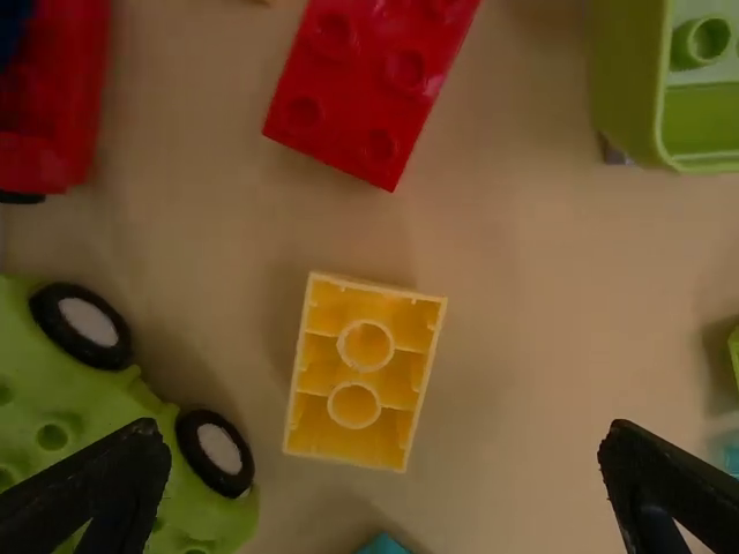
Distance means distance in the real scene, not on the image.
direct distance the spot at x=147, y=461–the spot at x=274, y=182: 7.2 centimeters.
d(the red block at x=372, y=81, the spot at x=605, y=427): 12.2 centimeters.
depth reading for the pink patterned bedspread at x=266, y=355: No pink patterned bedspread visible.
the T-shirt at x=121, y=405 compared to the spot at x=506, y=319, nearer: T-shirt not found.
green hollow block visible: True.
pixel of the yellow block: x=364, y=372
